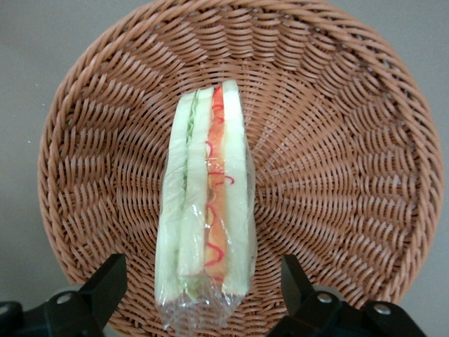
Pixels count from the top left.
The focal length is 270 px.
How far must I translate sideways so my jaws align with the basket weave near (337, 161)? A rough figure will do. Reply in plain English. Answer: For the fingers to line up with the basket weave near (337, 161), the hand should shift 0.11 meters right.
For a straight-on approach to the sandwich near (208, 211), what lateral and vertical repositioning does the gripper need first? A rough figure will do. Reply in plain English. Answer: For the TCP to aim directly at the sandwich near (208, 211), the required in-plane correction is 0.00 meters right and 0.04 meters up.
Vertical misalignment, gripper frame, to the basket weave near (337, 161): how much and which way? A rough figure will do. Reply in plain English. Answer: Aligning the fingers with the basket weave near (337, 161), as seen in the wrist camera, takes a vertical move of 0.05 meters up.
